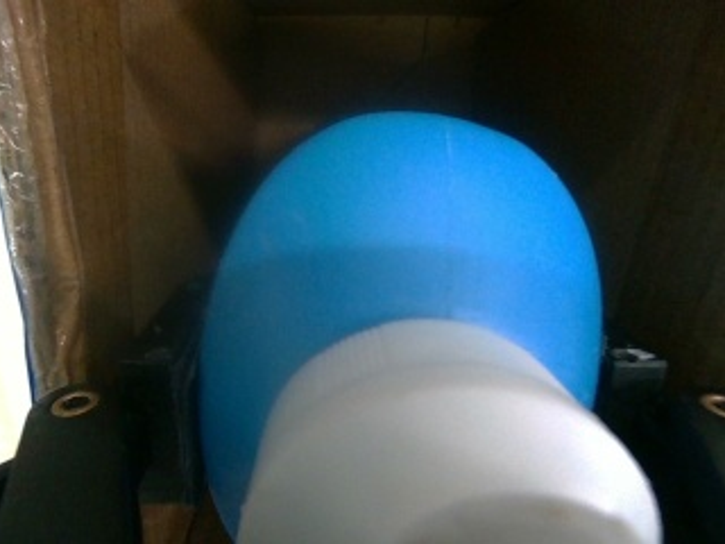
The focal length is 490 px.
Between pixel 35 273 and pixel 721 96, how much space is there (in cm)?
9.9

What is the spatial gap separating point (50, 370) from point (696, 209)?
3.79 inches

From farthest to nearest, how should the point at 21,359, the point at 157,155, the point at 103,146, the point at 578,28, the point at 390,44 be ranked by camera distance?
the point at 21,359
the point at 390,44
the point at 578,28
the point at 157,155
the point at 103,146

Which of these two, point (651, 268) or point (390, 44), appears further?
point (390, 44)

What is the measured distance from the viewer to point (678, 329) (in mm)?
73

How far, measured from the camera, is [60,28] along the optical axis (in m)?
0.059

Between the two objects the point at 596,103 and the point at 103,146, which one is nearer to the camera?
the point at 103,146

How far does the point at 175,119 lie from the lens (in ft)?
0.339

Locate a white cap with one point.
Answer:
[449,443]

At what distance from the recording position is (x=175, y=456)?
0.078m

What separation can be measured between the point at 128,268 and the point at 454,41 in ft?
0.559

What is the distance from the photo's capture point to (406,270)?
75mm

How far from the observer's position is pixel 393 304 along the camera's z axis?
74mm

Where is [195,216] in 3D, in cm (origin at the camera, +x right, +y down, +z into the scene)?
(-3.8, -1.3, 11.0)

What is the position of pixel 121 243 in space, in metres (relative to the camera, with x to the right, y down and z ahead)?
(-0.041, -0.005, 0.079)

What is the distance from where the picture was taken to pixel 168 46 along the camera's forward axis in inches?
3.80

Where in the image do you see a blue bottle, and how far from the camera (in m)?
[404, 252], 0.075 m

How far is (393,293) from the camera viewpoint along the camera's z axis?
7.4 centimetres
